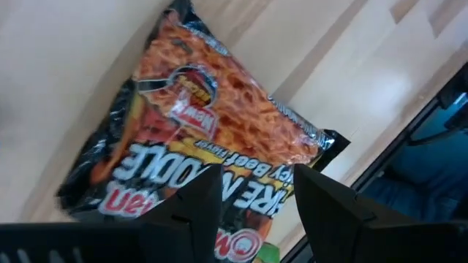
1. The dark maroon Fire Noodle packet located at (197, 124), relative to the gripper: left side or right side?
Left, I think.
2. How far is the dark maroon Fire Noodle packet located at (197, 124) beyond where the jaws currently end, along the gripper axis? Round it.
The dark maroon Fire Noodle packet located at (197, 124): 0.02 meters.
